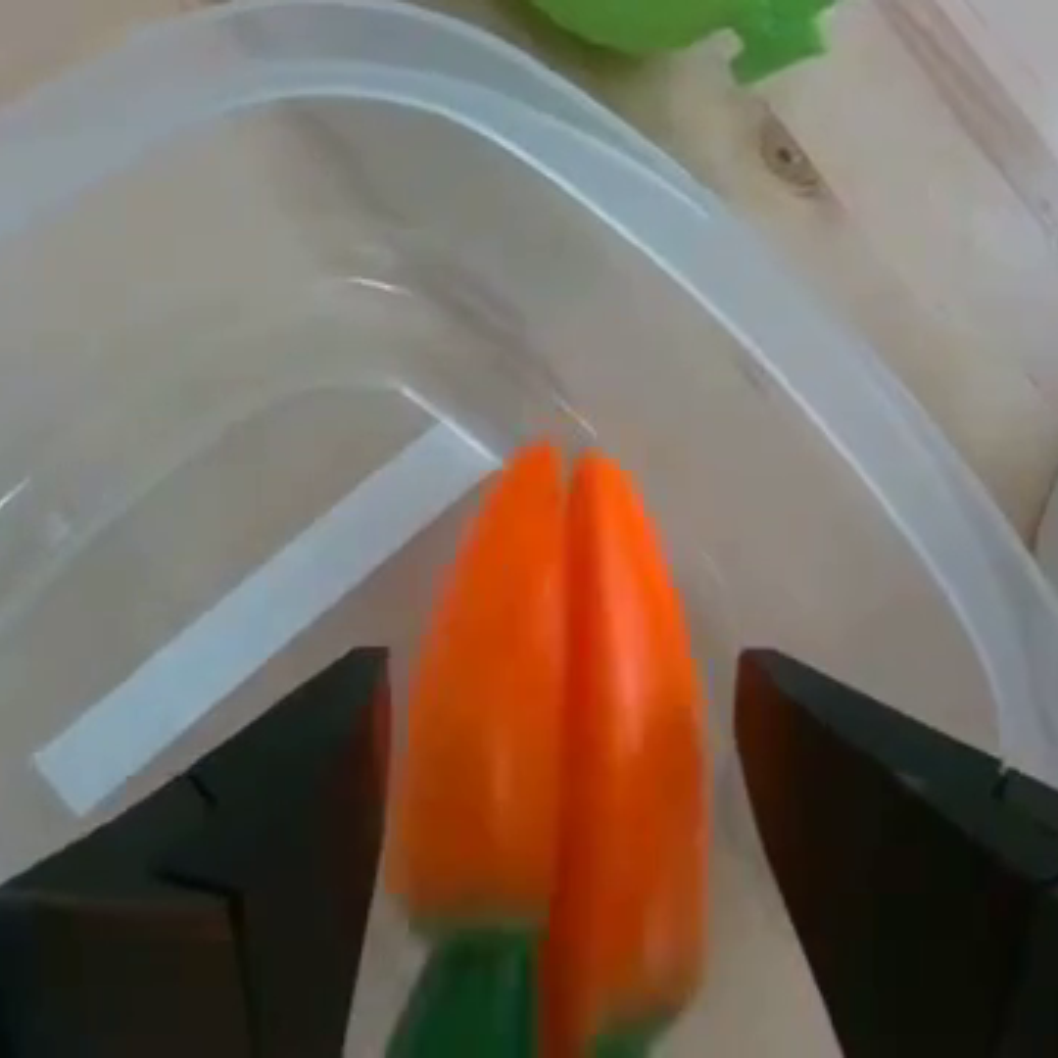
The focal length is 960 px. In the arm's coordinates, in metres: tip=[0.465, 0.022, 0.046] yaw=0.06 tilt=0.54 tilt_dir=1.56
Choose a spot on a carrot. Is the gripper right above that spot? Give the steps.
Carrot: at (548, 733)
Spot straight below the gripper: (591, 692)
Error right in the image ≈ -0.004 m
Error up in the image ≈ -0.005 m
Image right, in the arm's axes = (cos(yaw), sin(yaw)) = (cos(0.06), sin(0.06)) = (0.998, 0.060)
Image up, in the arm's axes = (-sin(yaw), cos(yaw)) = (-0.060, 0.998)
Move = error right × image right + error up × image up = -0.004 × (0.998, 0.060) + (-0.005) × (-0.060, 0.998) = (-0.004, -0.005) m
Target = tip + move = (0.465, 0.022) + (-0.004, -0.005) = (0.461, 0.017) m
Length of the move = √((-0.004)² + (-0.005)²) = 0.006 m
Lined up (within 0.02 m)? 0.006 < 0.02, so yes
